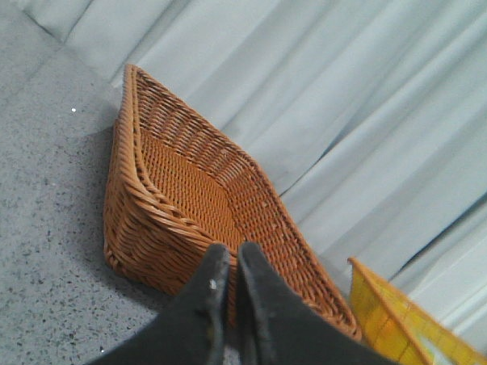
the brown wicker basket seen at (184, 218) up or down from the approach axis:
down
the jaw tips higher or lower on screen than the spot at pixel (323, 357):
higher
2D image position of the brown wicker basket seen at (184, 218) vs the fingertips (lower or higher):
higher
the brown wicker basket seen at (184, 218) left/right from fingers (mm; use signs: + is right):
-26
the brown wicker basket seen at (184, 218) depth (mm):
228
